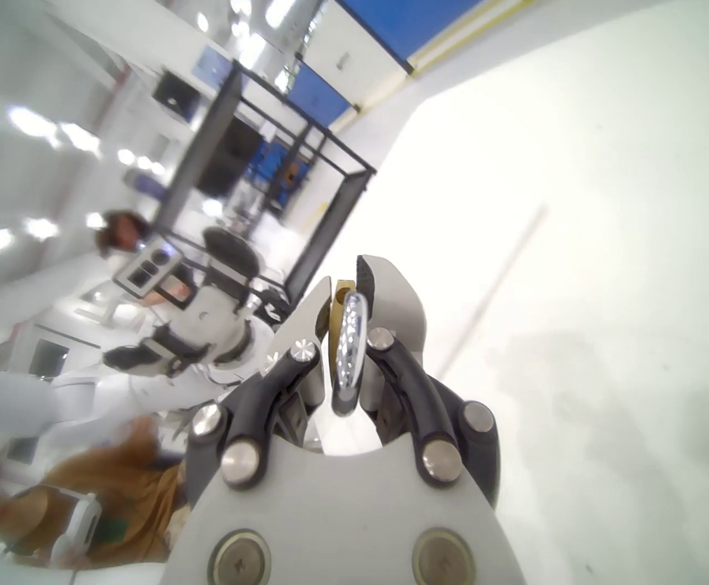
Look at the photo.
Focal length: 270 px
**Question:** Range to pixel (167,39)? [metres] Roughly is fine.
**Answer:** 3.1 m

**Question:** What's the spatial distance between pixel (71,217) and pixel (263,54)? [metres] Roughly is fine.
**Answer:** 4.9 m

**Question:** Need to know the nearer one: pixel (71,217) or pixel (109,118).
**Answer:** pixel (109,118)

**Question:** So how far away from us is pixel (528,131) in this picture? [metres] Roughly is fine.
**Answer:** 0.3 m

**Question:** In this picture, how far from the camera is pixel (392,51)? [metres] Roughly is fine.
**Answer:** 2.7 m

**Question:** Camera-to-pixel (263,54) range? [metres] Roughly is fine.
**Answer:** 4.0 m

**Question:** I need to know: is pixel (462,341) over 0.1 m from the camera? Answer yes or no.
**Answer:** yes

